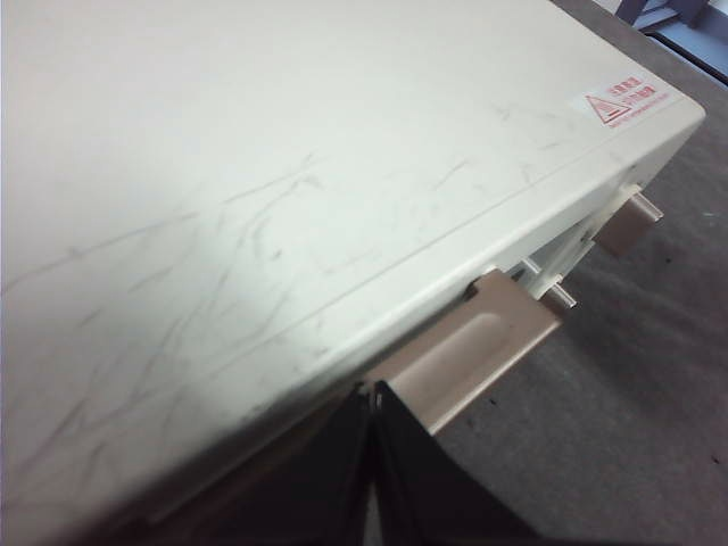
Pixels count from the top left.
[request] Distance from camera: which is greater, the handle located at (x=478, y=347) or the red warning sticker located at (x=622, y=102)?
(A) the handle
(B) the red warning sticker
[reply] (B)
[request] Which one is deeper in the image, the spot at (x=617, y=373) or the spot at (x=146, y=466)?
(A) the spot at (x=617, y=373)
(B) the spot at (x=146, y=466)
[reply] (A)
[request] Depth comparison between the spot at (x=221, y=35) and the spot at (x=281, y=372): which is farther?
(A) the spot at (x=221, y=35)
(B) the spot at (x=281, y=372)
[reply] (A)
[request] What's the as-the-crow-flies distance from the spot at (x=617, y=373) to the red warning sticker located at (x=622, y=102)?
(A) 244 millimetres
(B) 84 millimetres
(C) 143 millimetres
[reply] (A)
